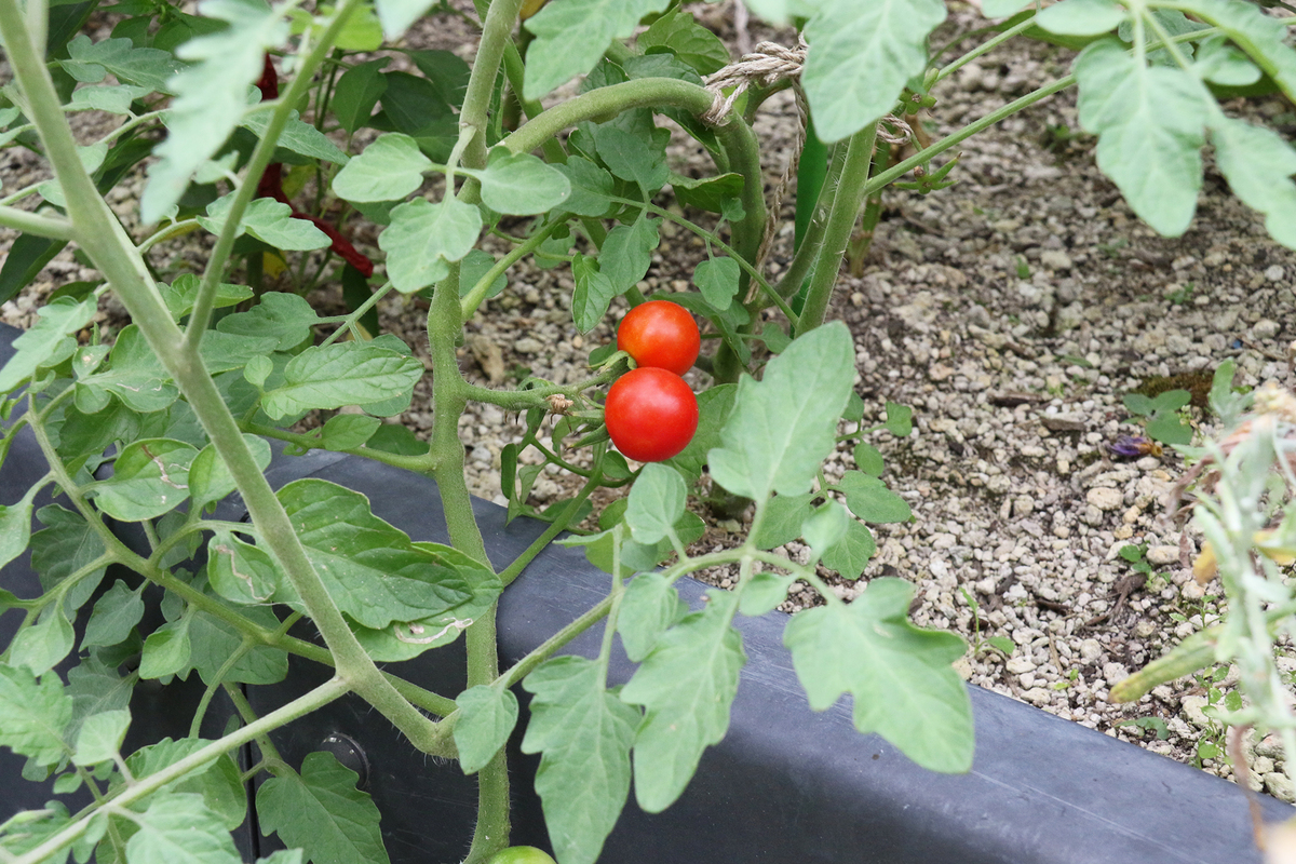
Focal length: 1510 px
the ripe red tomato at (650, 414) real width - 1 inch
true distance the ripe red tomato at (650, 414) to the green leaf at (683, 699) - 5 inches
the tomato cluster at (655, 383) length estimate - 2 inches
